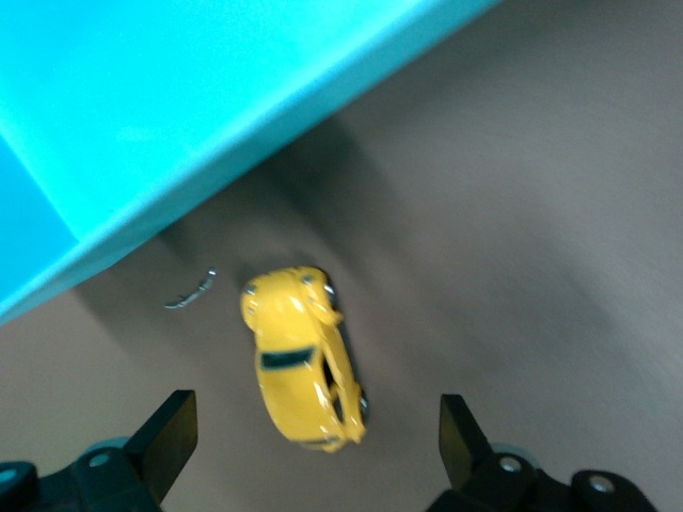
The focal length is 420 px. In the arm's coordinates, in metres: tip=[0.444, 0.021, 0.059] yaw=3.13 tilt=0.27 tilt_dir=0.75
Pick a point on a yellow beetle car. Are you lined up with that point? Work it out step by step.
Yellow beetle car: at (316, 402)
Going straight down, the gripper lands at: (348, 344)
Gap right in the image ≈ -0.013 m
Gap up in the image ≈ -0.021 m
Image right, in the arm's axes = (cos(yaw), sin(yaw)) = (cos(3.13), sin(3.13)) = (-1.000, 0.012)
Image up, in the arm's axes = (-sin(yaw), cos(yaw)) = (-0.012, -1.000)
Move = gap right × image right + gap up × image up = -0.013 × (-1.000, 0.012) + (-0.021) × (-0.012, -1.000) = (0.013, 0.021) m
Goal = tip + move = (0.444, 0.021) + (0.013, 0.021) = (0.457, 0.042) m
Length of the move = √(0.013² + 0.021²) = 0.025 m
Lined up (within 0.02 m)? 0.025 ≥ 0.02, so no
